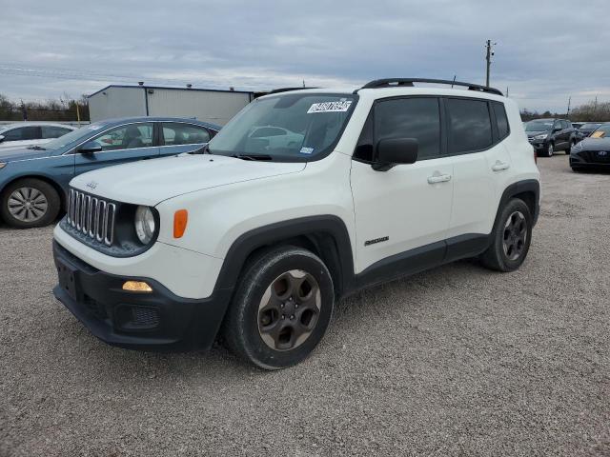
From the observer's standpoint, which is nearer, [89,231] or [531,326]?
[89,231]

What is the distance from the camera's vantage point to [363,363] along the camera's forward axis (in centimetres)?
326

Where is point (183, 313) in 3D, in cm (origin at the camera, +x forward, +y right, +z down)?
(265, -64, 45)

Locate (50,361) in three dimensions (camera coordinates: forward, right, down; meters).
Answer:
(3.24, -1.63, 0.85)

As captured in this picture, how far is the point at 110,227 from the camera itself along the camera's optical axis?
112 inches

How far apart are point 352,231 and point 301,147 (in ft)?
2.21

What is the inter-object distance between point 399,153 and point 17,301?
3357 mm

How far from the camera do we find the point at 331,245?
3.28 m

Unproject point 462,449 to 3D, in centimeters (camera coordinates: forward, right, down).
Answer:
(242, 75, 106)

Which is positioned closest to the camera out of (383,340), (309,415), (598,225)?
(309,415)

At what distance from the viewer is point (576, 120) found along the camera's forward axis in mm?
56062

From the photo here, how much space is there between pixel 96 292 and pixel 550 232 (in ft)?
20.1

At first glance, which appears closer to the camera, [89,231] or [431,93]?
[89,231]

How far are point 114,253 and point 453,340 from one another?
2340 millimetres

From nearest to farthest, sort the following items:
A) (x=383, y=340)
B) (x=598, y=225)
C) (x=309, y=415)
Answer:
(x=309, y=415), (x=383, y=340), (x=598, y=225)

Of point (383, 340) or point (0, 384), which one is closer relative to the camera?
point (0, 384)

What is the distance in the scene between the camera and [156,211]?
2.63m

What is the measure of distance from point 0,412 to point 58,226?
1.30m

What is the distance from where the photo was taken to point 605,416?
266 centimetres

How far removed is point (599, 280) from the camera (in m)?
4.89

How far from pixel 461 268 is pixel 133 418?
143 inches

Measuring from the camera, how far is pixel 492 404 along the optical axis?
279 cm

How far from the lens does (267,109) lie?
409cm
